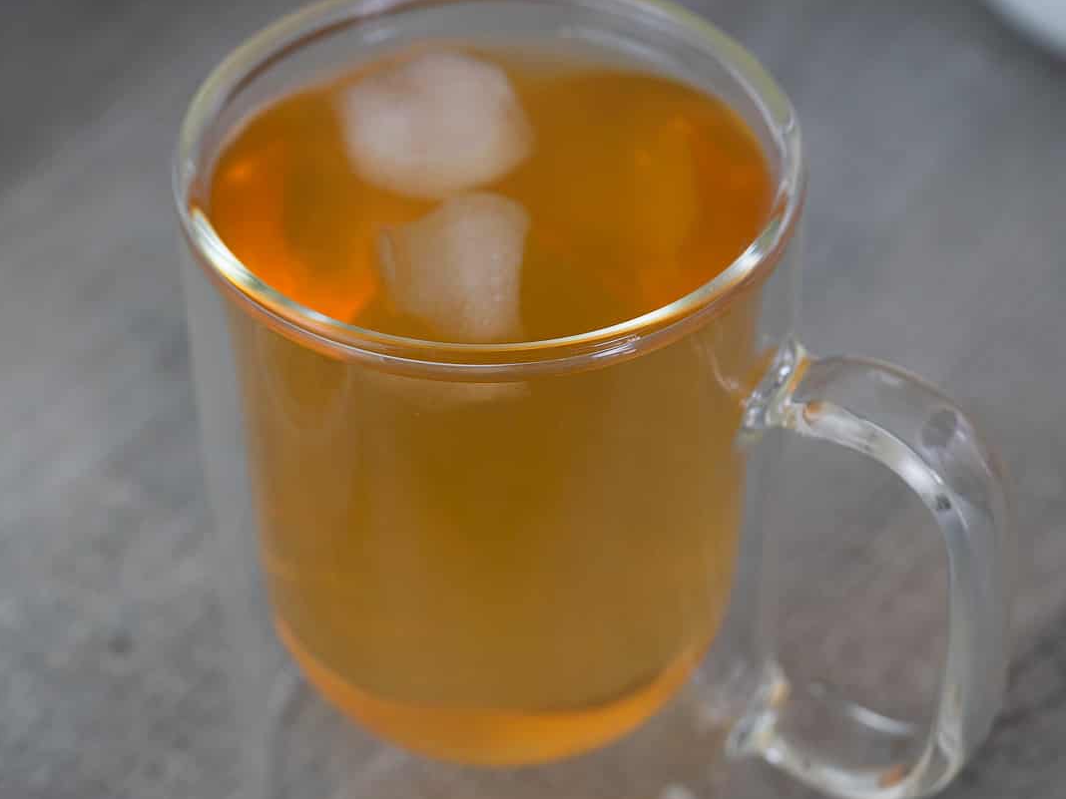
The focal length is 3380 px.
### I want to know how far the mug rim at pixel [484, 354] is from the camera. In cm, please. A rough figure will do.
The estimated depth of the mug rim at pixel [484, 354] from the camera is 42 cm.

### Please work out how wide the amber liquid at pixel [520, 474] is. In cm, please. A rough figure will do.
The breadth of the amber liquid at pixel [520, 474] is about 7 cm.

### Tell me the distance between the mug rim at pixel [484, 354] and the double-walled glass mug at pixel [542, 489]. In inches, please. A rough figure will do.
A string stretched from the mug rim at pixel [484, 354] to the double-walled glass mug at pixel [542, 489] would measure 1 in.

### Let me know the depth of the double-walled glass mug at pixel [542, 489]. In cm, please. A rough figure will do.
In camera coordinates, the double-walled glass mug at pixel [542, 489] has a depth of 44 cm.

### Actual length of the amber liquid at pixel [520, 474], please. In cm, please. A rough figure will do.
Measured end to end, the amber liquid at pixel [520, 474] is approximately 9 cm.

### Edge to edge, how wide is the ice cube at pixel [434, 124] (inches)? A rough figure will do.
The ice cube at pixel [434, 124] measures 1 in across.

